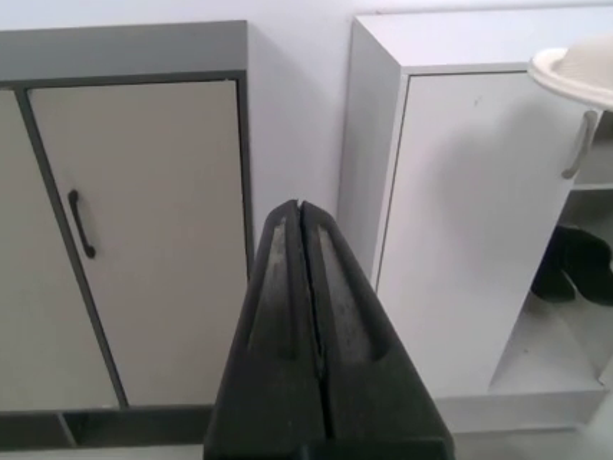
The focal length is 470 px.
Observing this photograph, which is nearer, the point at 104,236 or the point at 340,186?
the point at 104,236

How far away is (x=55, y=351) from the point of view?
0.688 m

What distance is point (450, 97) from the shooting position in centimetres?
51.9

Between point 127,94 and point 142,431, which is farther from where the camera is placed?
point 142,431

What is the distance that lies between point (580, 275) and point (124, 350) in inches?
28.80

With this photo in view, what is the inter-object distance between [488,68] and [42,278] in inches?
23.38

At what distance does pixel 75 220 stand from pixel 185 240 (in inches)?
5.27

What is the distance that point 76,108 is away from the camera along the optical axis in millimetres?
479

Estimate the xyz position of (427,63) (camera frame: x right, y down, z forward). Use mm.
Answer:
(120, -168, 501)

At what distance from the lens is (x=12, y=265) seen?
23.16 inches

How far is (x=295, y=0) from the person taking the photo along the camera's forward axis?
0.683 m

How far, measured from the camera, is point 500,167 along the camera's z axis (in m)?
0.579

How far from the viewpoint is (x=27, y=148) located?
19.63 inches

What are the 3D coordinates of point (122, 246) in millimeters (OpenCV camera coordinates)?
(-236, 21, 585)

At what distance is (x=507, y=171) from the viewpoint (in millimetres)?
585

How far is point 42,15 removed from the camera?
0.643 meters

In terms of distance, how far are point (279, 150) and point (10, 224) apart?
431mm

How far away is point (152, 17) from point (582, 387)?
927mm

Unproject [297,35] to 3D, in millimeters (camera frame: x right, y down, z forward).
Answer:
(-16, -287, 710)

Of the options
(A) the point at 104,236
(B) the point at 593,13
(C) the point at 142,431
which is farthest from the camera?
(C) the point at 142,431

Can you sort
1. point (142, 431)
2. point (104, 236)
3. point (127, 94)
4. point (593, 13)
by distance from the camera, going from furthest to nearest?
point (142, 431), point (593, 13), point (104, 236), point (127, 94)

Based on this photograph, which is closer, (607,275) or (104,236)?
(104,236)

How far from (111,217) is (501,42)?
1.653ft
